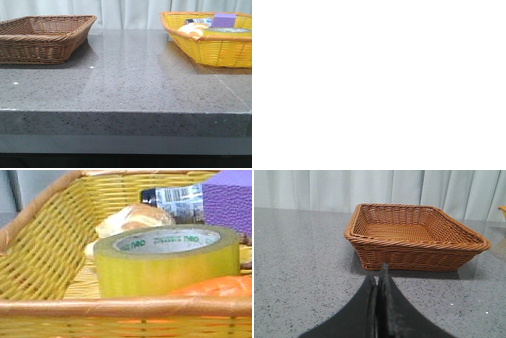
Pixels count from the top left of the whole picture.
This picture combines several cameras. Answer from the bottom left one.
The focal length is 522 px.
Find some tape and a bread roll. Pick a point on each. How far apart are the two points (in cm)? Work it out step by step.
Tape: at (165, 257), depth: about 34.7 cm
Bread roll: at (133, 219), depth: about 48.1 cm
Difference in the image plane: about 5.8 cm
Depth difference = 48.1 - 34.7 = 13.4 cm
Distance = sqrt(difference in the image plane^2 + depth difference^2) = sqrt(5.8^2 + 13.4^2) = 14.6 cm
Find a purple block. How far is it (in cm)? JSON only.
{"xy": [240, 200], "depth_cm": 51.2}
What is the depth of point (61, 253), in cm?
48.2
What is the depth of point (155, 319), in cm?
26.6
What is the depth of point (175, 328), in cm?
27.3
